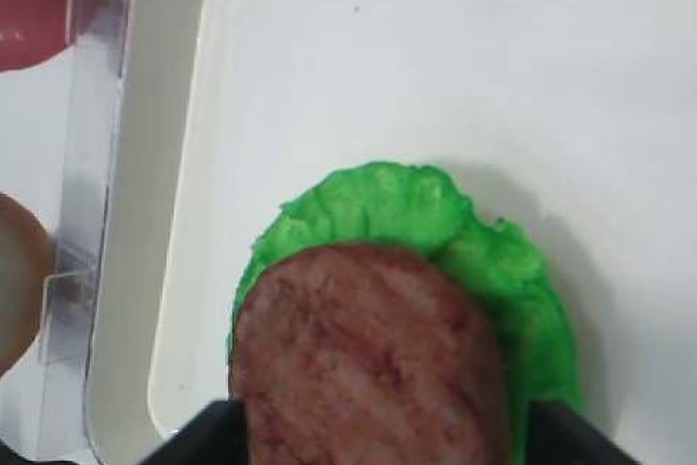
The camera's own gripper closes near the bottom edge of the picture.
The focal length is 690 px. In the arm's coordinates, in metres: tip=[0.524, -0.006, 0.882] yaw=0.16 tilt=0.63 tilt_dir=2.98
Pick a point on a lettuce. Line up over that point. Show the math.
Lettuce: pixel (414, 208)
Where the gripper would land: (536, 360)
Offset right in the picture ≈ -0.038 m
Offset up in the picture ≈ 0.037 m
Picture right, in the arm's axes = (cos(yaw), sin(yaw)) = (cos(0.16), sin(0.16)) = (0.987, 0.159)
Picture up, in the arm's axes = (-sin(yaw), cos(yaw)) = (-0.159, 0.987)
Move = offset right * picture right + offset up * picture up = -0.038 * (0.987, 0.159) + 0.037 * (-0.159, 0.987) = (-0.043, 0.030) m
New position = tip + move = (0.524, -0.006) + (-0.043, 0.030) = (0.481, 0.024) m
Distance to move = sqrt((-0.043)^2 + 0.030^2) = 0.052 m
Lined up to begin with (within 0.02 m)? 0.052 >= 0.02, so no
